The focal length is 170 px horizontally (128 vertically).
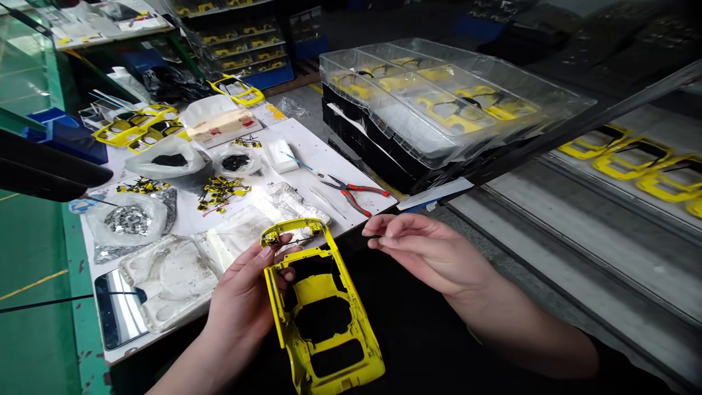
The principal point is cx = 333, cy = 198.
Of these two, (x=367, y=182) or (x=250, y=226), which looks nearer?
(x=250, y=226)

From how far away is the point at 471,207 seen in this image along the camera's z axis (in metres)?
1.061

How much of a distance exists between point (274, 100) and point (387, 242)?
1.966 m

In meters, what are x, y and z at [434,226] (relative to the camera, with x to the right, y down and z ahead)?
(0.124, 0.045, 0.212)

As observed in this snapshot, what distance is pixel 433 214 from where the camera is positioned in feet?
3.870

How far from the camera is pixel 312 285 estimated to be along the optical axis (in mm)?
250

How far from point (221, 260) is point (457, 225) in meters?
1.284

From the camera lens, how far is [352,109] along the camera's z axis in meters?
0.565

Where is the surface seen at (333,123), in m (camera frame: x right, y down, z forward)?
(-0.001, -0.432, 0.744)

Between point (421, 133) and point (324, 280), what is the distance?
0.422 metres

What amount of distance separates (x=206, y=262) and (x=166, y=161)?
31.3cm

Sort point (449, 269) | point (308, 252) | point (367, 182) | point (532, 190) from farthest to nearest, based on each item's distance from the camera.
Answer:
point (532, 190) → point (367, 182) → point (308, 252) → point (449, 269)

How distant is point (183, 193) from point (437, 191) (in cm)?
83.3

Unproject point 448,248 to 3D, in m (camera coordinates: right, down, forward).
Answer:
(0.117, 0.067, 0.177)

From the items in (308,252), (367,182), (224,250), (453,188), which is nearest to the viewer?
(308,252)

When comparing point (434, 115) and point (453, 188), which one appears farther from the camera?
point (453, 188)

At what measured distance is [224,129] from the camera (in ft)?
1.491

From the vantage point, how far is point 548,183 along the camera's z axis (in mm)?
791

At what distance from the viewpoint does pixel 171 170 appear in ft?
1.110

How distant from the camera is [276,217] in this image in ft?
1.195

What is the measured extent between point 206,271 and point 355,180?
0.368m

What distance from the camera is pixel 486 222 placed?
0.990m

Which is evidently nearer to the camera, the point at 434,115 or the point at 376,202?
the point at 376,202
